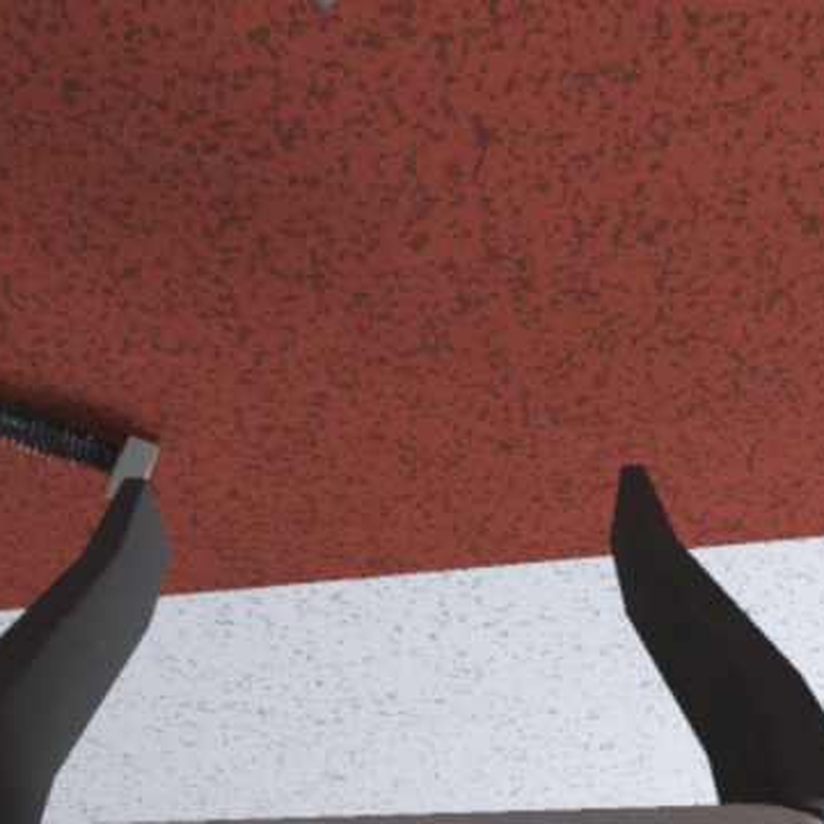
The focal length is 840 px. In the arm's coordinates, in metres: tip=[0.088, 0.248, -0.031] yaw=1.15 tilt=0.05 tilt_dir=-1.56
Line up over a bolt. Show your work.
Bolt: at (19, 424)
Going straight down, the gripper lands at: (403, 361)
Error right in the image ≈ -0.086 m
Error up in the image ≈ -0.011 m
Image right, in the arm's axes = (cos(yaw), sin(yaw)) = (cos(1.15), sin(1.15)) = (0.408, 0.913)
Image up, in the arm's axes = (-sin(yaw), cos(yaw)) = (-0.913, 0.408)
Move = error right × image right + error up × image up = -0.086 × (0.408, 0.913) + (-0.011) × (-0.913, 0.408) = (-0.025, -0.083) m
Target = tip + move = (0.088, 0.248) + (-0.025, -0.083) = (0.063, 0.165) m
Distance to move = √((-0.025)² + (-0.083)²) = 0.087 m
Lined up before moving (within 0.02 m)? 0.087 ≥ 0.02, so no
